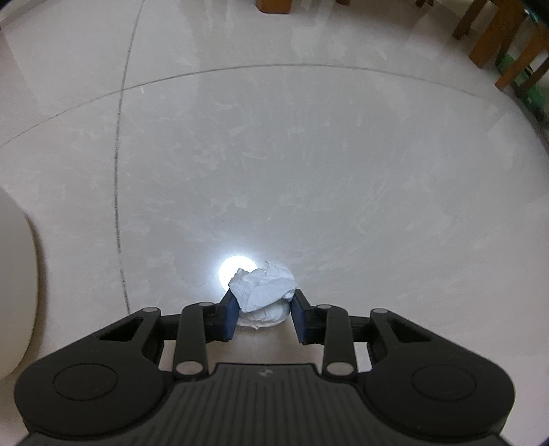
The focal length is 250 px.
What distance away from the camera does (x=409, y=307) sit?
0.691ft

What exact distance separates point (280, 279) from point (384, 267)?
0.447 feet

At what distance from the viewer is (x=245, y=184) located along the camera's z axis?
0.759ft

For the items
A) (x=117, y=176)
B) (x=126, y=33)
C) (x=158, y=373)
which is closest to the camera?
(x=158, y=373)

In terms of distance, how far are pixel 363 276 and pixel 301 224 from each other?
0.07m

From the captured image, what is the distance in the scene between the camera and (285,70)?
0.30m

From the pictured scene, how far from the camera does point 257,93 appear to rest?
277 millimetres

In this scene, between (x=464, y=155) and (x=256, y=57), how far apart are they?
1.132 ft

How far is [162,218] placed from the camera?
0.21 metres

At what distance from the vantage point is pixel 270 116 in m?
0.27

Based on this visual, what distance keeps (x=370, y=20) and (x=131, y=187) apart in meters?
0.65

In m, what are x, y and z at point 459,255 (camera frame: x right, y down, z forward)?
(0.220, 0.028, 0.237)

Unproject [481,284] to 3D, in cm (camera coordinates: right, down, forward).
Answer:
(25.6, 6.4, 22.9)

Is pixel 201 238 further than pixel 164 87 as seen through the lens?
No

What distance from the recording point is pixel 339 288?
0.688ft

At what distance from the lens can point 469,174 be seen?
28.9 centimetres

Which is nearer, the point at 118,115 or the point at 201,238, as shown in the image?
the point at 201,238

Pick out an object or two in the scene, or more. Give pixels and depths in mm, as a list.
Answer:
- floor (309, 154): 252 mm
